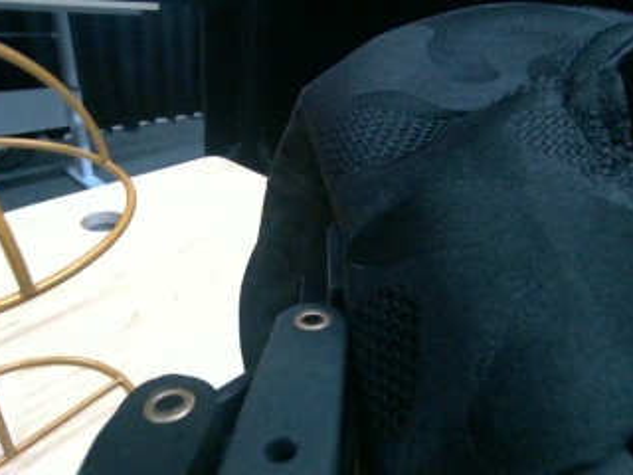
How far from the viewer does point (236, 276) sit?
0.466 m

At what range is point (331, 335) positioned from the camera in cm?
7.6

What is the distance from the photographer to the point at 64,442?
0.291 m

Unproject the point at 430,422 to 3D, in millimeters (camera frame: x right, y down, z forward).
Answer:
(17, 27, 62)

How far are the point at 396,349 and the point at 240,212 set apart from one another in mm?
530

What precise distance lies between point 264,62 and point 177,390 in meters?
1.624

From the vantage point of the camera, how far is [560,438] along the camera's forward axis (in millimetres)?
50

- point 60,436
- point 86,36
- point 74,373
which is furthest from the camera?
point 86,36

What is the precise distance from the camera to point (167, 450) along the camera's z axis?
2.20 inches

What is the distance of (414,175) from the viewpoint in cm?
7.4

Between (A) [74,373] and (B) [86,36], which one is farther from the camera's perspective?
(B) [86,36]

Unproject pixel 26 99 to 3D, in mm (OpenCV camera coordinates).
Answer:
(-1040, -494, 1561)

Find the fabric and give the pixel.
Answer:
(521,246)

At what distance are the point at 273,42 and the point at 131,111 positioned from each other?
120.2cm

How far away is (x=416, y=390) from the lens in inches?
2.55

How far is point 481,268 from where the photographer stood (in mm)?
61

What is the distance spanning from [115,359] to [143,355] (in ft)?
0.069

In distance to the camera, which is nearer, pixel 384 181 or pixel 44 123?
pixel 384 181
